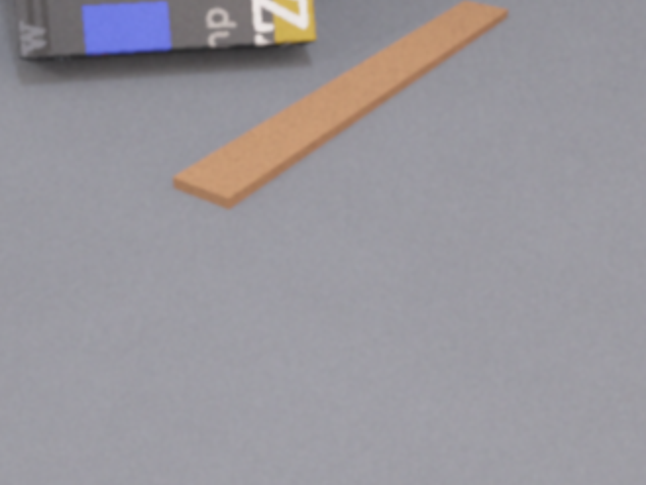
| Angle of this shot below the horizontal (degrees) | 34 |
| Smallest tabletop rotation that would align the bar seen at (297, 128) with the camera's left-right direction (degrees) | 56 |
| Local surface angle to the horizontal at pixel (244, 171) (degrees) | 1 |
